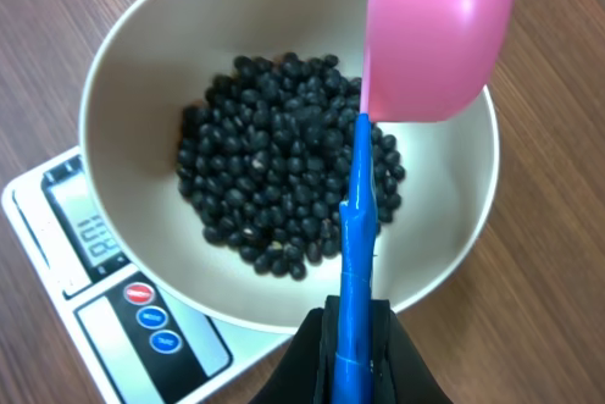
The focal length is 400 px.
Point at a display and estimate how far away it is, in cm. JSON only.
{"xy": [99, 247], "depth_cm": 21.0}
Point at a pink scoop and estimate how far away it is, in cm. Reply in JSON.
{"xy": [438, 11], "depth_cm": 10.7}
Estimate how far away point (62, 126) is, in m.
0.24
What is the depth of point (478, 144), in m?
0.18
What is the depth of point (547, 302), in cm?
26.9
